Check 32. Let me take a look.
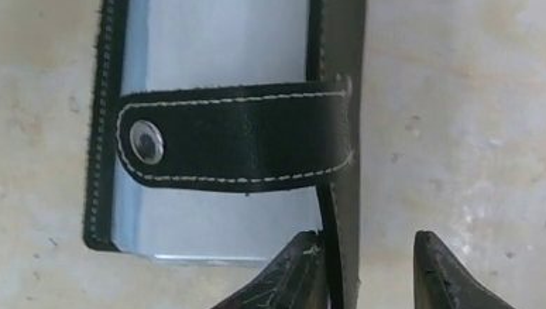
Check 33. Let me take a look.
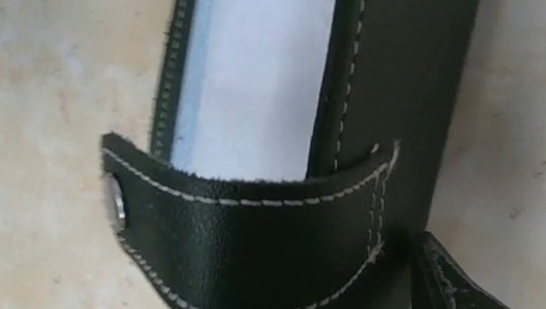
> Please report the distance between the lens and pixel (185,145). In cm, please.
Pixel (185,145) sits 17.3 centimetres from the camera.
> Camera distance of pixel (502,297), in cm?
Pixel (502,297) appears at a camera distance of 15.5 centimetres.
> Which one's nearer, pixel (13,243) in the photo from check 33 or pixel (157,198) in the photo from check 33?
Of pixel (157,198) in the photo from check 33 and pixel (13,243) in the photo from check 33, the one nearer the lens is pixel (157,198) in the photo from check 33.
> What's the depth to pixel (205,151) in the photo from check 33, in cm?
Pixel (205,151) in the photo from check 33 appears at a camera distance of 17.0 centimetres.
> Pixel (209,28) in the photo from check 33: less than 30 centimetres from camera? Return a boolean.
true
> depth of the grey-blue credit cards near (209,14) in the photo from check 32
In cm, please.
From where the picture was taken, the grey-blue credit cards near (209,14) in the photo from check 32 is about 19.5 centimetres away.
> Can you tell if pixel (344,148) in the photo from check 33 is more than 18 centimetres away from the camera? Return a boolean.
false
